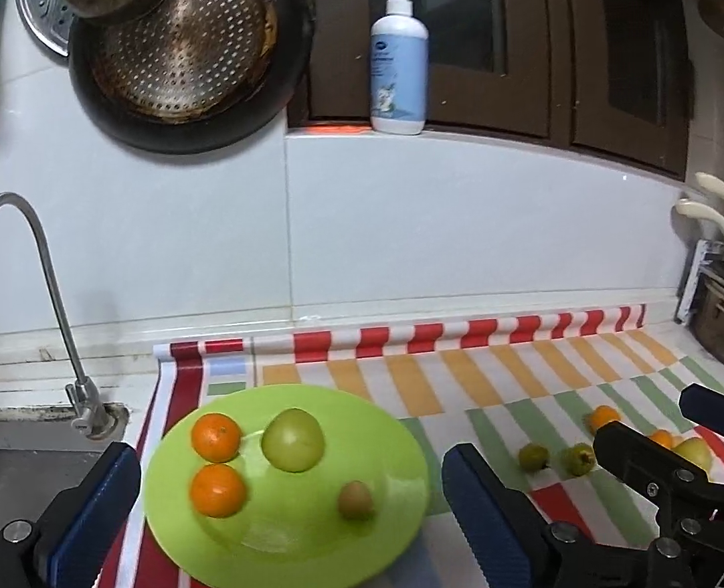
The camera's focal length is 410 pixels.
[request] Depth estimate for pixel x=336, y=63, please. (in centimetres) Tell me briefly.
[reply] The range from the camera to pixel x=336, y=63 is 42.1 cm.
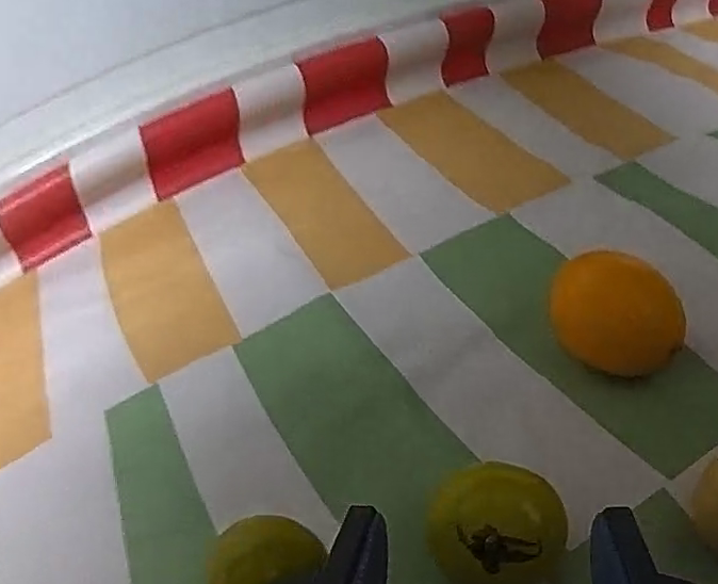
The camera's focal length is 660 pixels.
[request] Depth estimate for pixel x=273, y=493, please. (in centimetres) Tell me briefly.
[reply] The range from the camera to pixel x=273, y=493 is 16.3 cm.
